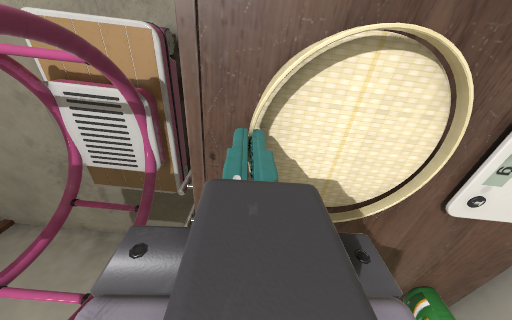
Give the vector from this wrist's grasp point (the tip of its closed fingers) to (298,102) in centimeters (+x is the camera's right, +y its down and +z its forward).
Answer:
(4.4, -3.1, 0.0)

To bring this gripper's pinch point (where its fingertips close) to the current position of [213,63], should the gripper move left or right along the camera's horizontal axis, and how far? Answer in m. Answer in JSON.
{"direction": "left", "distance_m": 0.034}

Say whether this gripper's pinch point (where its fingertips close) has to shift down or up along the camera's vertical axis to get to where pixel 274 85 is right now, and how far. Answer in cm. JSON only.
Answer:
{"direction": "up", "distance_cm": 3.4}

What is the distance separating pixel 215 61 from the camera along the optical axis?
176mm

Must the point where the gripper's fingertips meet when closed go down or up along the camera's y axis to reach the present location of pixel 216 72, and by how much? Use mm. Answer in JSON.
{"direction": "up", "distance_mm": 64}

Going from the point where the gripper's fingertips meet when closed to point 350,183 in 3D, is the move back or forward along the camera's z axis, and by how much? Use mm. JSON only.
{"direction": "forward", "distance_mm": 46}

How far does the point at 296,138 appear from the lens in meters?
0.186

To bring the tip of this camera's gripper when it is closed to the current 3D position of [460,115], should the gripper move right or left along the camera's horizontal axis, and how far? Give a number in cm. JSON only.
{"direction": "right", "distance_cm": 18.1}

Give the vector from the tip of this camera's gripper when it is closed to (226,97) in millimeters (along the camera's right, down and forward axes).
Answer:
(-24, -44, 26)

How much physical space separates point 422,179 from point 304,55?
182 mm

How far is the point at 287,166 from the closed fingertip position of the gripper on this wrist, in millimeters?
61

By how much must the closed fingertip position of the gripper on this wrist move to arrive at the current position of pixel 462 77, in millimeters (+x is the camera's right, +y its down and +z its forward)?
(163, -42, -24)

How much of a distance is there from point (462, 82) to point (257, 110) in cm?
16.0

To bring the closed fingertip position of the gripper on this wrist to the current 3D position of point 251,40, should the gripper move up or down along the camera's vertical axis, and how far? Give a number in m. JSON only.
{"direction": "up", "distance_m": 0.085}

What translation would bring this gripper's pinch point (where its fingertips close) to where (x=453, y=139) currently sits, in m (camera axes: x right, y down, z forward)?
(0.187, 0.001, 0.005)

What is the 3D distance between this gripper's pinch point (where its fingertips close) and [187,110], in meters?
0.084

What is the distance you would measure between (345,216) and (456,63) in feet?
0.552

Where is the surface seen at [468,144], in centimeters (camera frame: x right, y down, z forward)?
(23.8, -1.7, 21.1)

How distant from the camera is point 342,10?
153mm

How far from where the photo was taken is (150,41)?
0.677 meters
